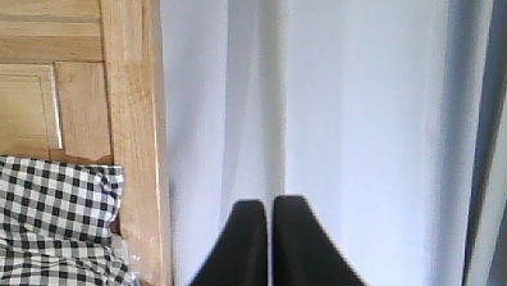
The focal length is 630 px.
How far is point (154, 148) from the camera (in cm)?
84.0
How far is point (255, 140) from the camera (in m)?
0.939
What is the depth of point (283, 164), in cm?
89.4
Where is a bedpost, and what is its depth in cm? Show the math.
Pixel: (126, 59)
Opposite edges: (105, 71), (161, 68)
Span in pixels = √((161 - 105)² + (71 - 68)²) = 56 px
Physical span ≈ 7.0 cm
Depth = focal length · physical span / span in pixels = 630 · 7.0 / 56 = 78.8 cm
